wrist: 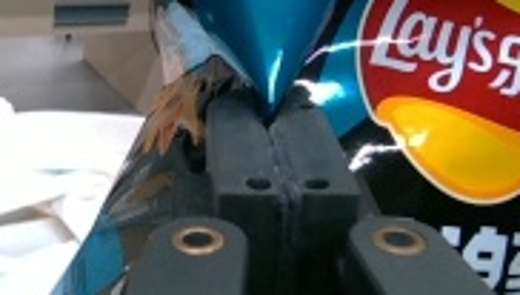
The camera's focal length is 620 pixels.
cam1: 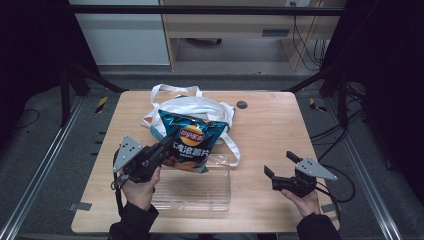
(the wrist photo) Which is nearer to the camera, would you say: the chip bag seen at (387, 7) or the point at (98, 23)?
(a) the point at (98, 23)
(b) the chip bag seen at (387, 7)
b
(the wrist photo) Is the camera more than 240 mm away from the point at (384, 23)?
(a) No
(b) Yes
a
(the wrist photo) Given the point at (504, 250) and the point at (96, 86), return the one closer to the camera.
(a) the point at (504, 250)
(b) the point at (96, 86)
a
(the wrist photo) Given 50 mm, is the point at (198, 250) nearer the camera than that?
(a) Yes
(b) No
b
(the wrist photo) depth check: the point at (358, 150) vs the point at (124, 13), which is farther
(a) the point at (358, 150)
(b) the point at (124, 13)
b
